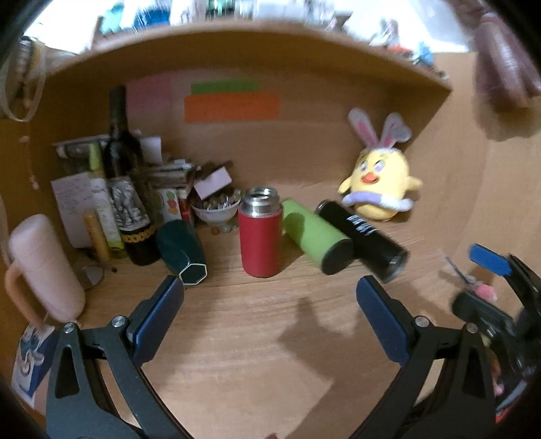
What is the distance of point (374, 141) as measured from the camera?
1.496 feet

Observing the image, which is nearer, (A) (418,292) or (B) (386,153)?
(A) (418,292)

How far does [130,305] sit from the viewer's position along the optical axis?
233 mm

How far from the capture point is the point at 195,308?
25.0 cm

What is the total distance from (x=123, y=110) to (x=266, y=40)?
224 mm

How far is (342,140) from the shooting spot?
0.492 metres

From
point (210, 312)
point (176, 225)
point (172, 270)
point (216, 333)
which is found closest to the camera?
point (216, 333)

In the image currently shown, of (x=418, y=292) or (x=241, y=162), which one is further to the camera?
(x=241, y=162)

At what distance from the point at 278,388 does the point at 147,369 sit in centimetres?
14.7

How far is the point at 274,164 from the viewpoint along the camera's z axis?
1.598 ft

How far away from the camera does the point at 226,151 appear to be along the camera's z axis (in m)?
0.446

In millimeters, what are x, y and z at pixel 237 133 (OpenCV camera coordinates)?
(-73, -189, 432)

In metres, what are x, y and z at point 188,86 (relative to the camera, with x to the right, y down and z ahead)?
(-0.175, -0.281, 0.352)

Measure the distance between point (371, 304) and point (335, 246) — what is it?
7.93 inches

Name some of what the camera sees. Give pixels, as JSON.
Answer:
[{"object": "pink pouch", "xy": [42, 267]}]

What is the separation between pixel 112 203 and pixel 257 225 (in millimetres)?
227

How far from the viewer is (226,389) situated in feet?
0.509

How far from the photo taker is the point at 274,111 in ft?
1.390
